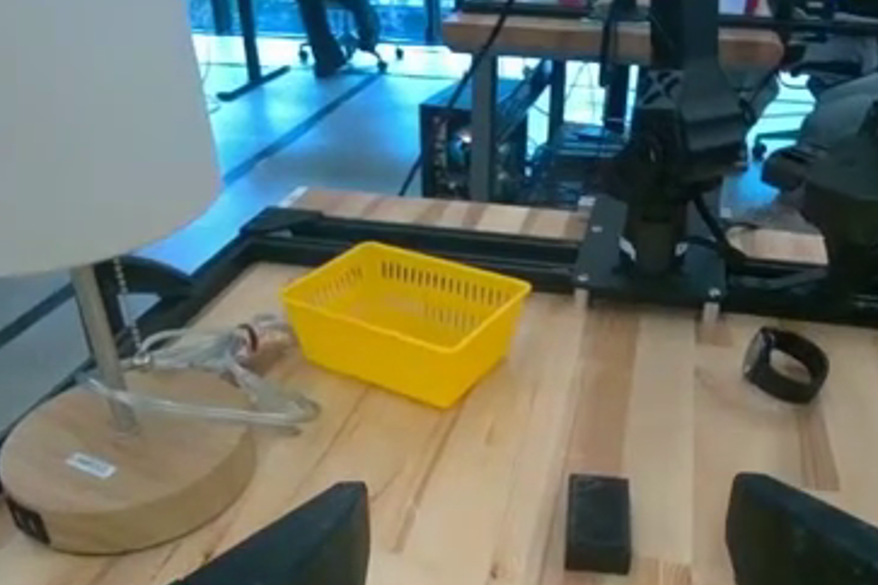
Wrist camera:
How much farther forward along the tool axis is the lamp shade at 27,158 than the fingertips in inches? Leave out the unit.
9.0
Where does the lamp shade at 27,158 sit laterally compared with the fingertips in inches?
left 7.8
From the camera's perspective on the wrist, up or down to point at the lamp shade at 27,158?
up
